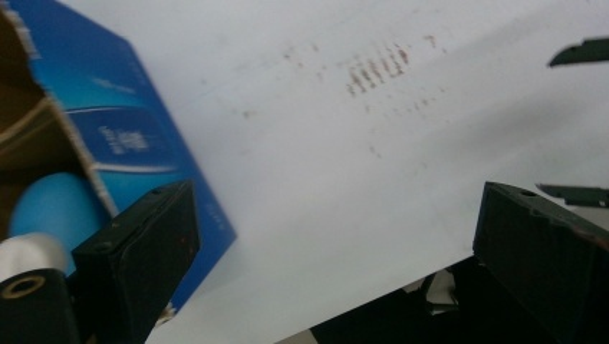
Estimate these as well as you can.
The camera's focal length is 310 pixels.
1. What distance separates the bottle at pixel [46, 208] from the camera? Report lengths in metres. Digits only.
0.203
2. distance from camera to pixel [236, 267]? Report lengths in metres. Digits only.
0.386
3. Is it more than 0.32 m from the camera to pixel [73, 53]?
No.
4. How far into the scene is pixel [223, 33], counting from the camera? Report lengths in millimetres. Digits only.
347
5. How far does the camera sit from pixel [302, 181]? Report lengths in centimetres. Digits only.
36.9
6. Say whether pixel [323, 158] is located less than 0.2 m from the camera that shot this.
No.
